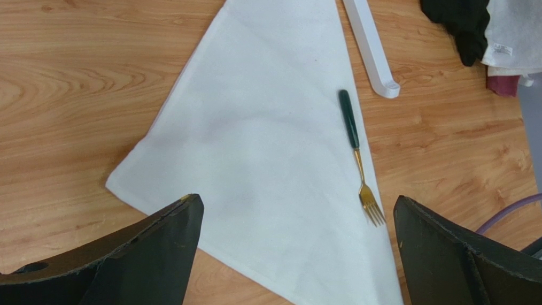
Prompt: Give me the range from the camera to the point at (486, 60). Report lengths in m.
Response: 0.61 metres

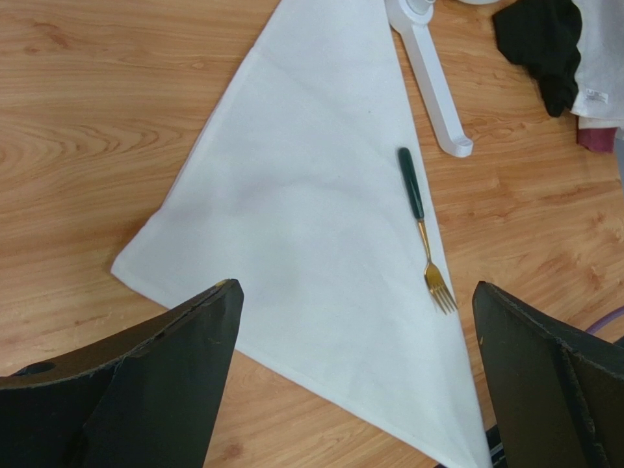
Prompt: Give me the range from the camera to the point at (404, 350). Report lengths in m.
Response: 0.45 metres

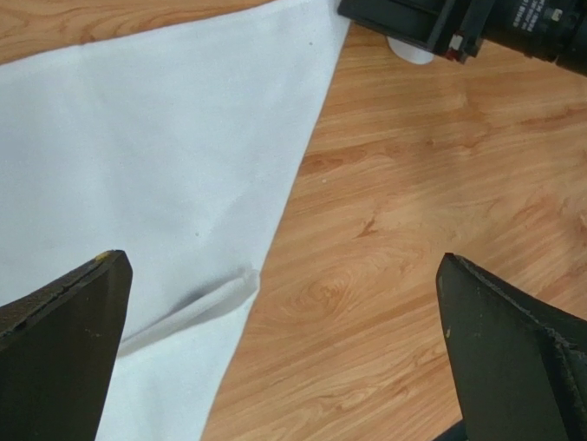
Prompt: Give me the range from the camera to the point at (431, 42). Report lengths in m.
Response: 0.38 metres

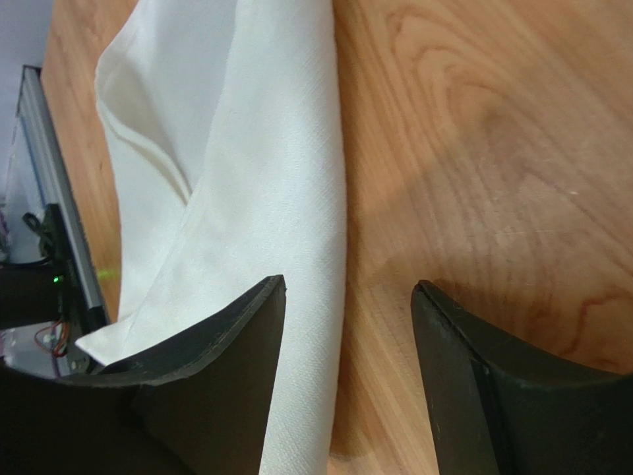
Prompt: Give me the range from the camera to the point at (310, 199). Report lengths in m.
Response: 0.17 metres

